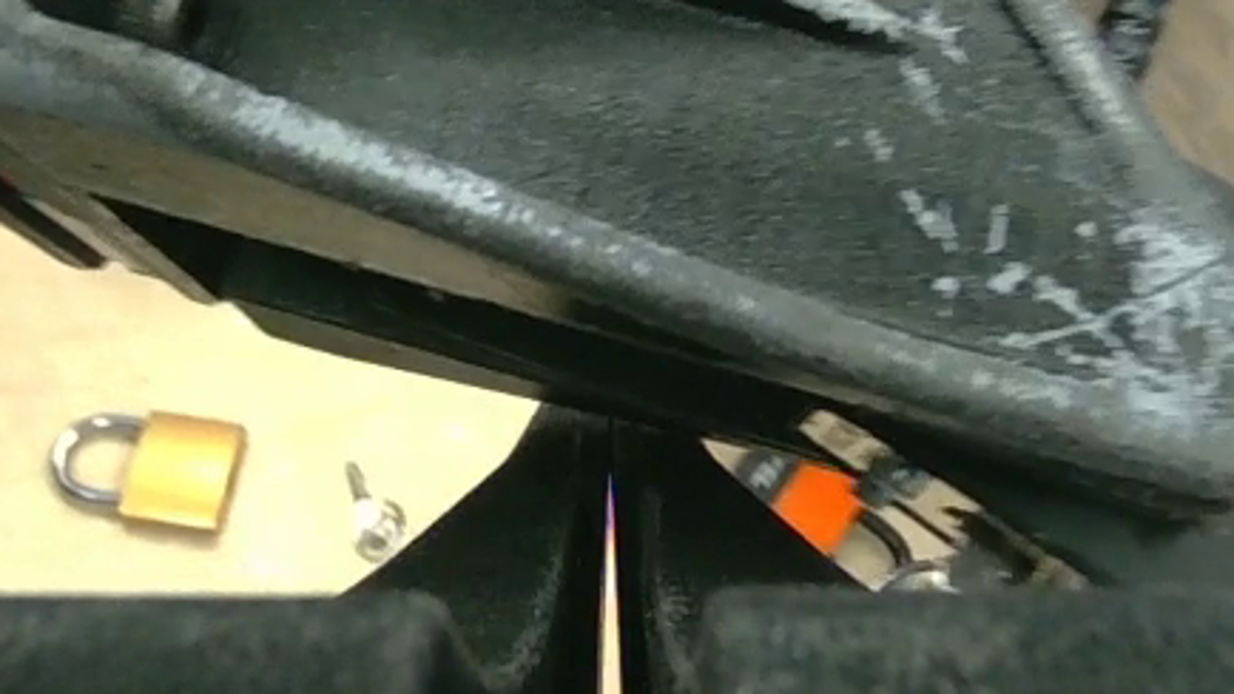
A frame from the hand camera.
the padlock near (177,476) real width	3.5 centimetres.
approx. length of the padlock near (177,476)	6.3 centimetres.
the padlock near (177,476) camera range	39.2 centimetres.
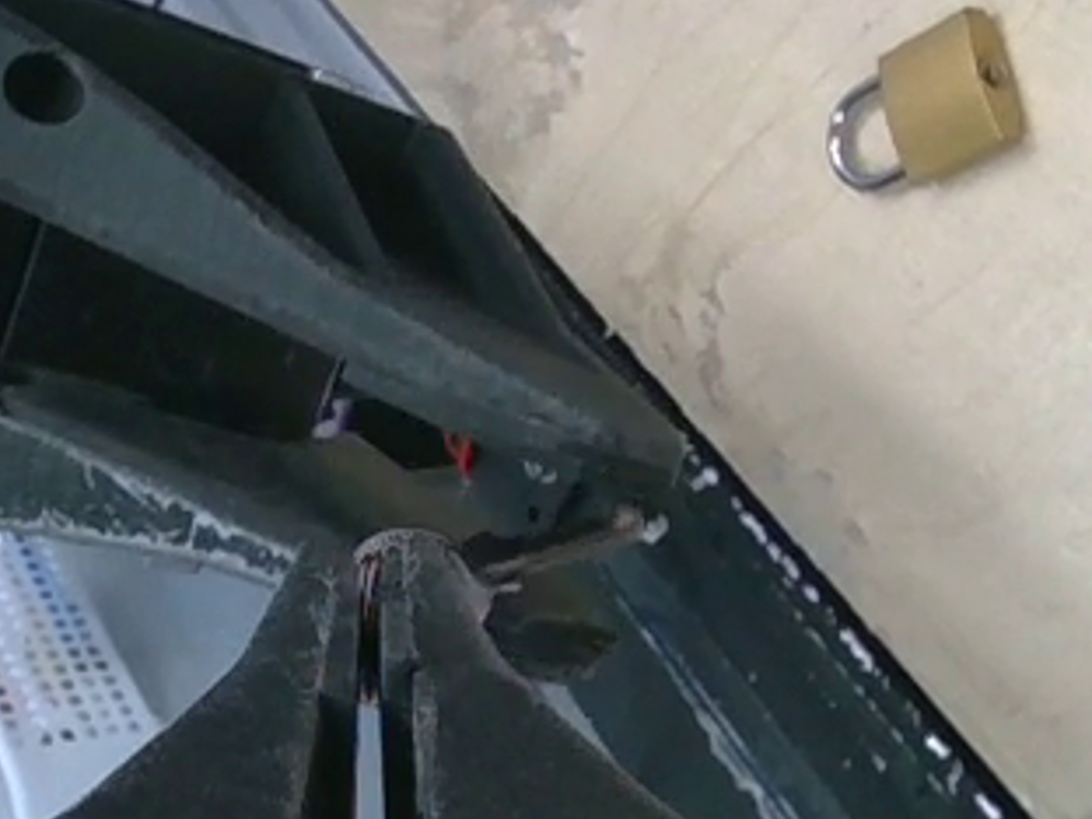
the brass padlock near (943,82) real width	3.6 centimetres.
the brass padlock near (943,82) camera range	39.0 centimetres.
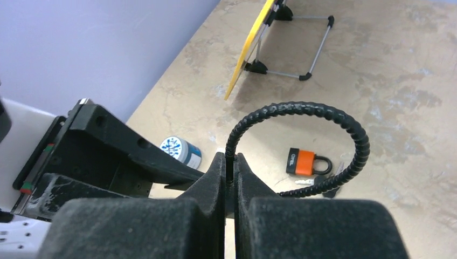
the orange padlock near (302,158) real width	4.0 centimetres.
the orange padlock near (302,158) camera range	39.6 centimetres.
